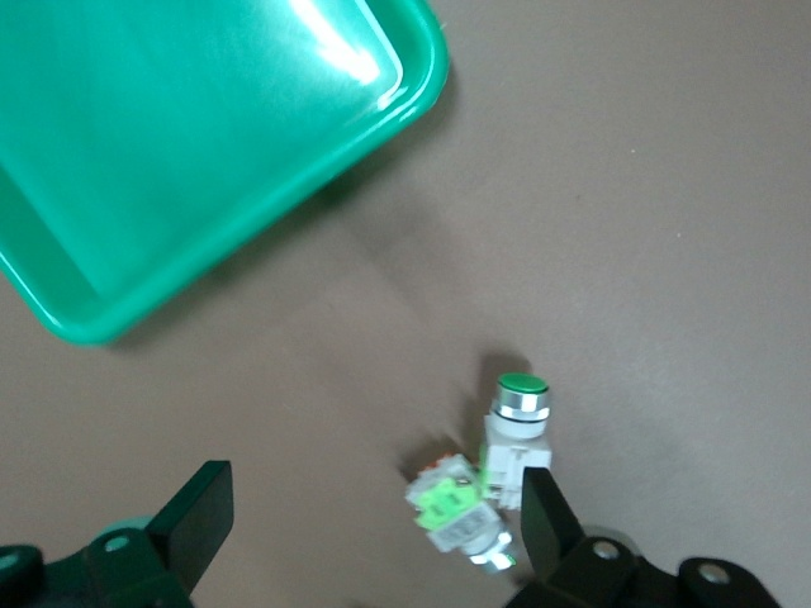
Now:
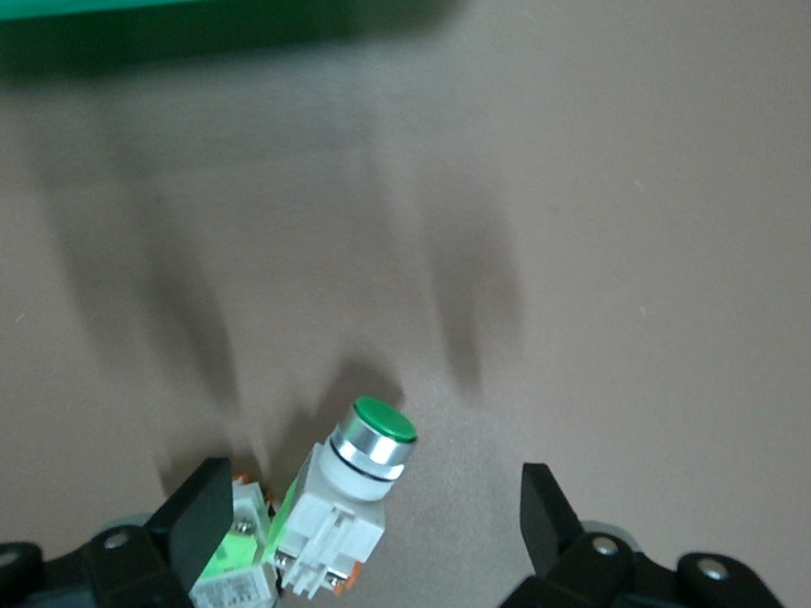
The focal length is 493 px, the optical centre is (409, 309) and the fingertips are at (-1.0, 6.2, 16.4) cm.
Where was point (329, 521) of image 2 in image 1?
[512, 457]
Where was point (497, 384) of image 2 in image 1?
[592, 330]
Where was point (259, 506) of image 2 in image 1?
[467, 466]
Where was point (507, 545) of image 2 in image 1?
[651, 438]
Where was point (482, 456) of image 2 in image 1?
[603, 384]
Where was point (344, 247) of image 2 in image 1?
[449, 285]
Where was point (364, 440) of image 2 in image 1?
[514, 401]
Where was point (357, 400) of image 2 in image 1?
[500, 378]
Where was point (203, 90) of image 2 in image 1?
[321, 236]
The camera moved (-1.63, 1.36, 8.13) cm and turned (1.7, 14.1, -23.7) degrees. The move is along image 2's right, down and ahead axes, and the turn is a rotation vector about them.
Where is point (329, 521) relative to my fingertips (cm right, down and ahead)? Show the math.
In image 1: (512, 457)
Lens distortion: small
Corrected for the turn = (512, 457) rotated by (-1.7, -14.1, 23.7) degrees = (322, 476)
Parallax in y = 476 - 521 = -45 px
Pixels from centre = 476 - 309 = 167 px
Depth = (focal length * move down - pixels from centre * move ahead) / parallax = (493 * 1.36 - 167 * 8.13) / (-45) = (670.48 - 1357.71) / (-45) = -687.23 / (-45) = 15.3 cm
Right of the camera = (x - centre x) * depth / focal length = (329 - 409) * 15.3 / 493 = -2.5 cm
Down from the camera = (y - centre y) * depth / focal length = (521 - 309) * 15.3 / 493 = 6.6 cm
From the fingertips = (right, down, depth) - fingertips = (-2.5, 6.6, 15.3) - (-1.0, 6.2, 16.4) = (-1.5, 0.4, -1.1) cm
Between the fingers? yes
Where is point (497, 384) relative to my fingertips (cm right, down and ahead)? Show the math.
In image 1: (592, 330)
Lens distortion: small
Corrected for the turn = (592, 330) rotated by (-1.7, -14.1, 23.7) degrees = (442, 387)
Parallax in x = 442 - 497 = -55 px
Pixels from centre = 442 - 409 = 33 px
Depth = (focal length * move right - pixels from centre * move ahead) / parallax = (493 * (-1.63) - 33 * 8.13) / (-55) = (-803.59 - 268.29) / (-55) = -1071.88 / (-55) = 19.5 cm
Right of the camera = (x - centre x) * depth / focal length = (497 - 409) * 19.5 / 493 = 3.5 cm
Down from the camera = (y - centre y) * depth / focal length = (384 - 309) * 19.5 / 493 = 3.0 cm
From the fingertips = (right, down, depth) - fingertips = (3.5, 3.0, 19.5) - (-1.0, 6.2, 16.4) = (4.5, -3.2, 3.1) cm
Between the fingers? no
